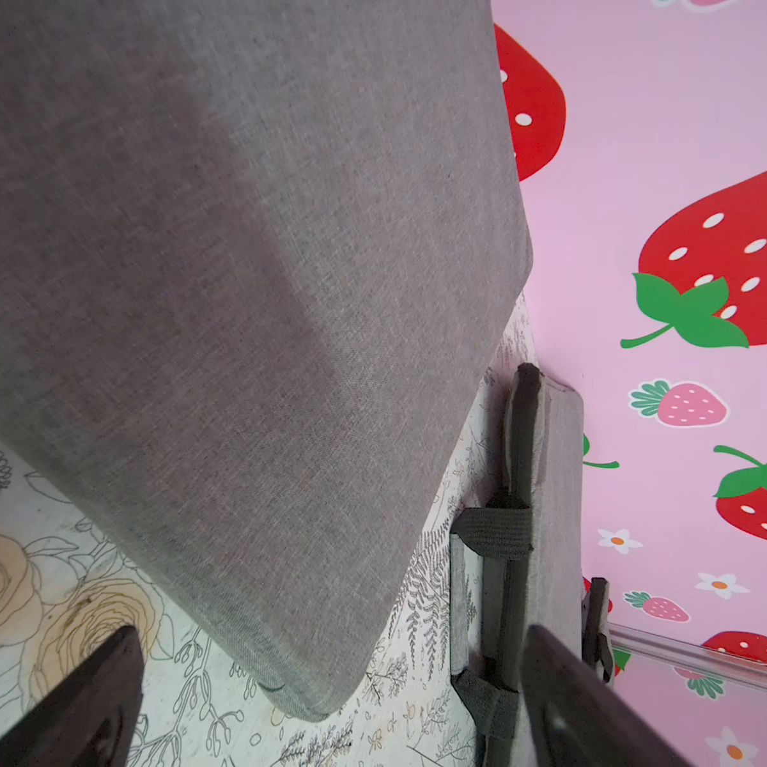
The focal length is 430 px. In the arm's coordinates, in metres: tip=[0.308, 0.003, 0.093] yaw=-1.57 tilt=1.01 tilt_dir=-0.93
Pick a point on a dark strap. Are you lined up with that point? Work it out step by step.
Dark strap: pixel (494, 531)
Spot straight below the gripper: (202, 587)
Gap right in the picture ≈ 0.269 m
Gap up in the picture ≈ -0.034 m (measured in the arm's xy plane; from this camera angle, the point appears above the landing spot)
Picture right, in the arm's axes = (cos(yaw), sin(yaw)) = (cos(-1.57), sin(-1.57)) = (0.001, -1.000)
Picture up, in the arm's axes = (-sin(yaw), cos(yaw)) = (1.000, 0.001)
Move = gap right × picture right + gap up × picture up = 0.269 × (0.001, -1.000) + (-0.034) × (1.000, 0.001) = (-0.034, -0.269) m
New position = tip + move = (0.308, 0.003) + (-0.034, -0.269) = (0.274, -0.266) m
Length of the move = √((-0.034)² + (-0.269)²) = 0.271 m
Lined up (within 0.02 m)? 0.271 ≥ 0.02, so no
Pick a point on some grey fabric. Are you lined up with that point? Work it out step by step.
Grey fabric: pixel (174, 219)
Spot straight below the gripper: (202, 587)
Gap right in the picture ≈ -0.018 m
Gap up in the picture ≈ 0.096 m
Picture right, in the arm's axes = (cos(yaw), sin(yaw)) = (cos(-1.57), sin(-1.57)) = (0.001, -1.000)
Picture up, in the arm's axes = (-sin(yaw), cos(yaw)) = (1.000, 0.001)
Move = gap right × picture right + gap up × picture up = -0.018 × (0.001, -1.000) + 0.096 × (1.000, 0.001) = (0.096, 0.018) m
New position = tip + move = (0.308, 0.003) + (0.096, 0.018) = (0.404, 0.021) m
Length of the move = √(0.096² + 0.018²) = 0.098 m
Lined up (within 0.02 m)? 0.098 ≥ 0.02, so no
